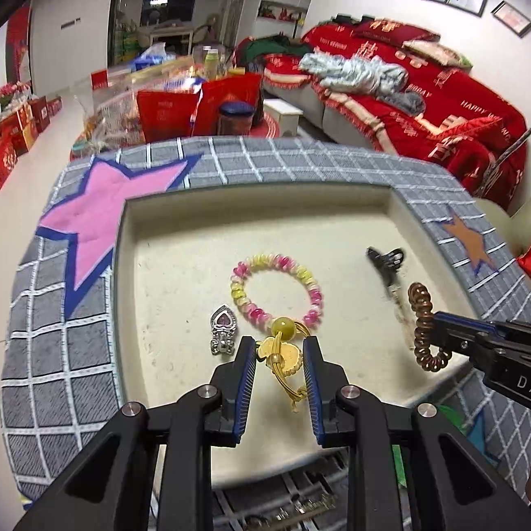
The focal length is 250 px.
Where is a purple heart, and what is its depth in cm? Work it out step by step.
Pixel: (222, 331)
Endpoints: (211, 330), (238, 330)
Apparent span = 238 - 211 = 27 px
Real span ≈ 1.8 cm
Depth = focal length * real span / apparent span = 250 * 1.8 / 27 = 16.7 cm
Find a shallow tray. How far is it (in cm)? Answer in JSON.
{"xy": [179, 228], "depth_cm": 20.9}
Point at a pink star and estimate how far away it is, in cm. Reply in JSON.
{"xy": [113, 196], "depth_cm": 22.0}
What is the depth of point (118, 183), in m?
0.231
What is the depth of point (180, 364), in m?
0.151
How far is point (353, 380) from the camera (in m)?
0.168
